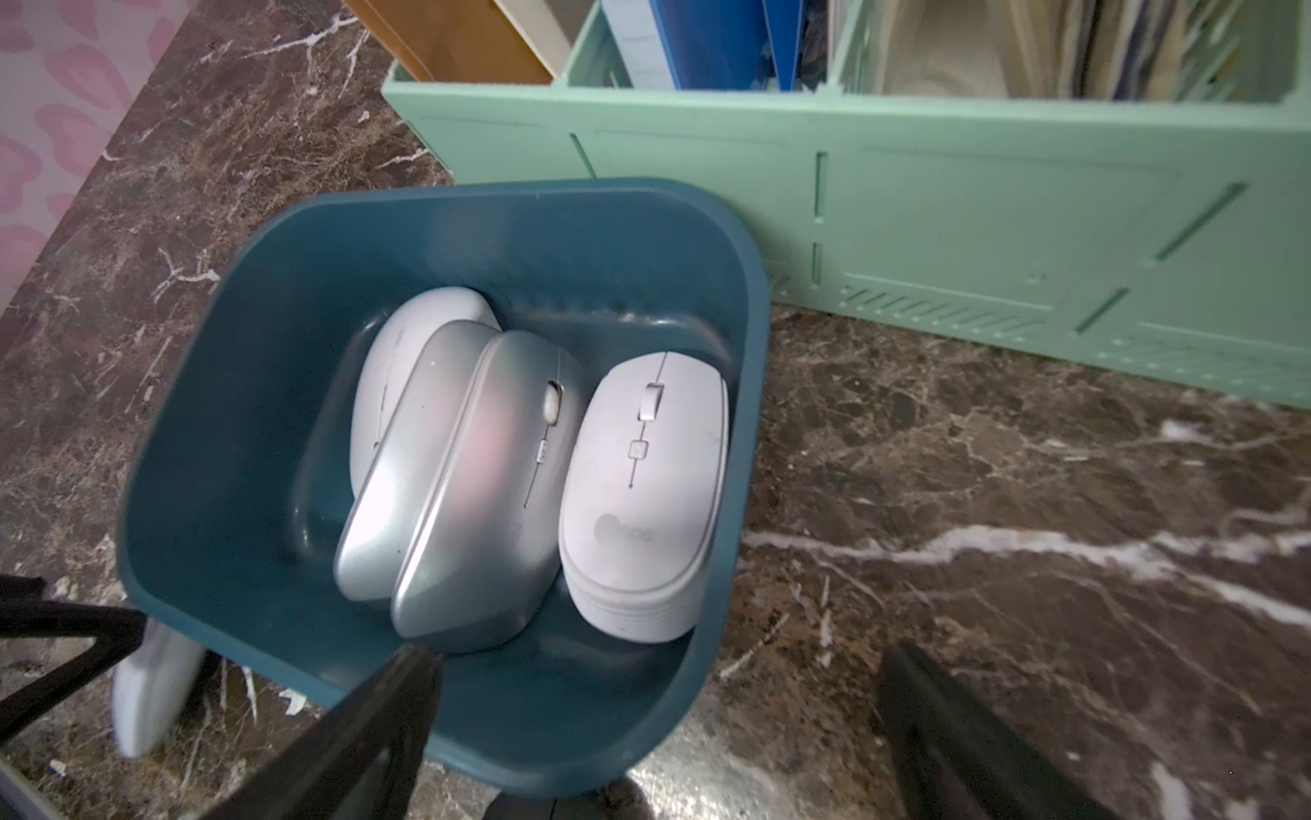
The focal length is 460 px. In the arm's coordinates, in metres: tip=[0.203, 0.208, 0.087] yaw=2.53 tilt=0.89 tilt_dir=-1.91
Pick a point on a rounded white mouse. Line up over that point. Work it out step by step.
Rounded white mouse: at (439, 305)
Spot straight below the gripper: (669, 667)
Offset right in the picture: about -0.121 m
Offset up in the picture: about 0.135 m
Picture right, in the arm's axes = (cos(yaw), sin(yaw)) = (cos(2.53), sin(2.53)) = (-0.819, 0.574)
Picture up, in the arm's axes = (-sin(yaw), cos(yaw)) = (-0.574, -0.819)
Move = offset right * picture right + offset up * picture up = -0.121 * (-0.819, 0.574) + 0.135 * (-0.574, -0.819) = (0.022, -0.180) m
Target = tip + move = (0.203, 0.208) + (0.022, -0.180) = (0.225, 0.028) m
Distance to move = sqrt(0.022^2 + (-0.180)^2) = 0.181 m
Lined up before the move (within 0.02 m)? 0.181 >= 0.02, so no
